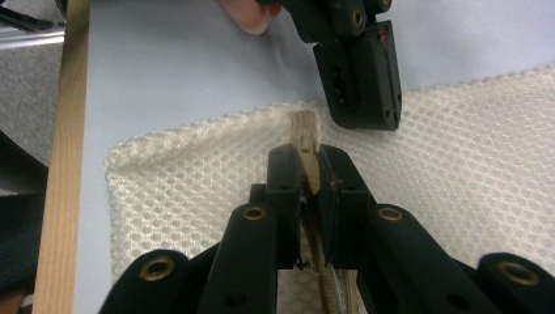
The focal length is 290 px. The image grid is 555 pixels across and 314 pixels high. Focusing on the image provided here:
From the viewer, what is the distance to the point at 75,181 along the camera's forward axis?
0.14 meters

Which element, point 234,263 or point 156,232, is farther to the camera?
point 156,232

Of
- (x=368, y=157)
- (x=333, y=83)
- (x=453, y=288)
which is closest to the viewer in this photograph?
(x=453, y=288)

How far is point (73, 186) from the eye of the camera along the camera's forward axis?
13.7cm

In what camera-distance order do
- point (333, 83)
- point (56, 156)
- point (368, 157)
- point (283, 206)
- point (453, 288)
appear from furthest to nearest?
point (56, 156) > point (368, 157) > point (333, 83) > point (283, 206) > point (453, 288)

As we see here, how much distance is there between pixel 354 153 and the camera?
122 mm

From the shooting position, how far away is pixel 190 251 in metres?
0.10

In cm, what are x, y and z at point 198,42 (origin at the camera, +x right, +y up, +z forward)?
(-4.2, 6.1, 15.2)

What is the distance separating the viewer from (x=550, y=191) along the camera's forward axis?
4.46 inches

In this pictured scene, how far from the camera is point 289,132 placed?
0.366ft

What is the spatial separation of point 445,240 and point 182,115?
12.0 cm

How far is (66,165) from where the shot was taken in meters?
0.14

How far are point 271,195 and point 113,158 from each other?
0.08m

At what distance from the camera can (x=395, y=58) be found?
10.3cm

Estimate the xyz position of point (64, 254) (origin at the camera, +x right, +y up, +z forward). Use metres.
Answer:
(-0.093, -0.043, 0.123)

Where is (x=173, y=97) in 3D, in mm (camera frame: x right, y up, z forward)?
(-50, 29, 137)

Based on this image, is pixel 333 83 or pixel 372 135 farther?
pixel 372 135

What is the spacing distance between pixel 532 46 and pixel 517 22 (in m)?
0.02

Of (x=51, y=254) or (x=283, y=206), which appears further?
(x=51, y=254)

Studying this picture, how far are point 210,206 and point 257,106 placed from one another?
5.2cm

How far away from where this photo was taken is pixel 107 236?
0.360ft

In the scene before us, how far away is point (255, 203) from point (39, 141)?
3.147 feet

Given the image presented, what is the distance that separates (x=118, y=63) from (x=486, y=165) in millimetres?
179
